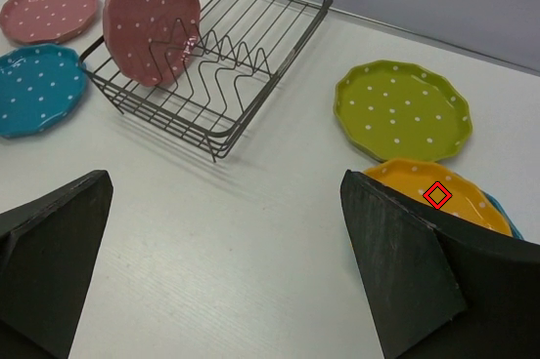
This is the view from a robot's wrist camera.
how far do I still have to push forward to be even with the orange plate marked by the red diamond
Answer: Depth-wise, along the approach, the orange plate marked by the red diamond lies in front of the fingers by 6.4 inches.
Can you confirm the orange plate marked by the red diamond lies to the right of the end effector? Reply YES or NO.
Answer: YES.
